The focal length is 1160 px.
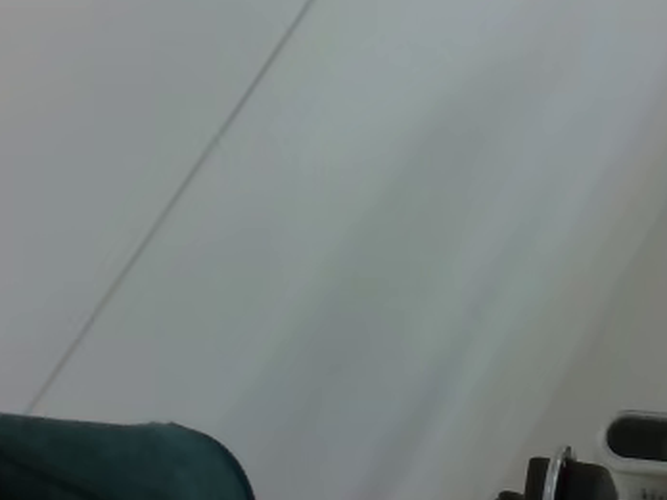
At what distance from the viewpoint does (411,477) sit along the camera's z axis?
1.230m

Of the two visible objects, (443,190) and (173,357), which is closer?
(173,357)

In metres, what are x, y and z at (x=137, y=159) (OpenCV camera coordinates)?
(-0.105, -0.048, 0.622)

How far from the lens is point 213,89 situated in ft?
2.126

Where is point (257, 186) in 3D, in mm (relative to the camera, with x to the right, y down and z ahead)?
(-47, -40, 728)

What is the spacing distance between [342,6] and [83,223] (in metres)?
0.219

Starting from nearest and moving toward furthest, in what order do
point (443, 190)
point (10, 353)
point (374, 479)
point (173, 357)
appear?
point (10, 353) < point (173, 357) < point (443, 190) < point (374, 479)

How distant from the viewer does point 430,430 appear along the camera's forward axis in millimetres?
1204

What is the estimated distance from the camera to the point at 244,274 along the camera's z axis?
2.501 feet

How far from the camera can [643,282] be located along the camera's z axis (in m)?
1.612

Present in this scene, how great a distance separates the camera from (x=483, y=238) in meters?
1.078

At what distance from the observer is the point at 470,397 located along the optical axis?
1266mm

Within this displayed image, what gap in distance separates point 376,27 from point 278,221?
14.1 centimetres

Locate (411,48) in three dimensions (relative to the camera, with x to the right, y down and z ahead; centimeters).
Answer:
(5.4, -14.0, 80.9)

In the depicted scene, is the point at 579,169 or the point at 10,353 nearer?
the point at 10,353

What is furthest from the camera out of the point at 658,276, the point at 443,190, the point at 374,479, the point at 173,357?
the point at 658,276

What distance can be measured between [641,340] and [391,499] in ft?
1.784

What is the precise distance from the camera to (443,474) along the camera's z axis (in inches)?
51.68

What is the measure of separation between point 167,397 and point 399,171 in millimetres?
250

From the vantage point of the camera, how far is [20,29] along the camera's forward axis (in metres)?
0.520

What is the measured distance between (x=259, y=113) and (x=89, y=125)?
0.139m

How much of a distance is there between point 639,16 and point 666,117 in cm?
25.9

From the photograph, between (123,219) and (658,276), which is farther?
(658,276)
